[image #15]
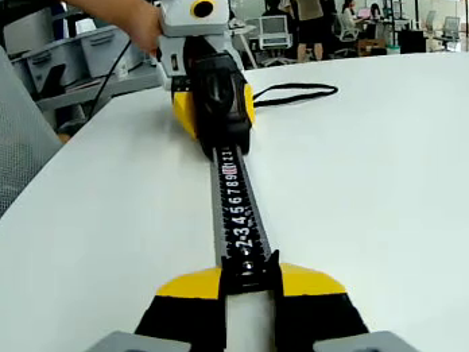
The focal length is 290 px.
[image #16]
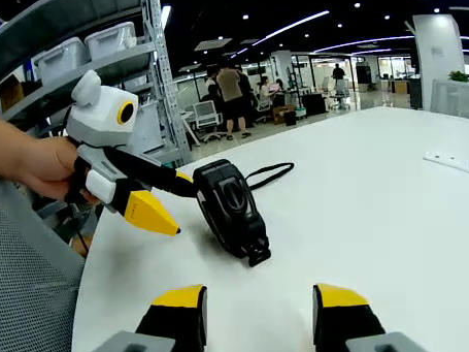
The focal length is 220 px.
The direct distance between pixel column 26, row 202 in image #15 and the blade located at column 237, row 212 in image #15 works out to 8.2 inches.
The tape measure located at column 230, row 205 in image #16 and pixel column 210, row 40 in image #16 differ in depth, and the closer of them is the tape measure located at column 230, row 205 in image #16.
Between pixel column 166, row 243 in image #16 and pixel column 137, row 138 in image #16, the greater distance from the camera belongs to pixel column 137, row 138 in image #16.
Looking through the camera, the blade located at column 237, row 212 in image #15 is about 6.3 inches away.
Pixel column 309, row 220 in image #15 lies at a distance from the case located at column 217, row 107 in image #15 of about 4.6 inches.
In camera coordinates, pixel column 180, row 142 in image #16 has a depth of 39.3 inches.
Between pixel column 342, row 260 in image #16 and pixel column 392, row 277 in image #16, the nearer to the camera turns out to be pixel column 392, row 277 in image #16.
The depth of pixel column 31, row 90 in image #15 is 46.9 inches.
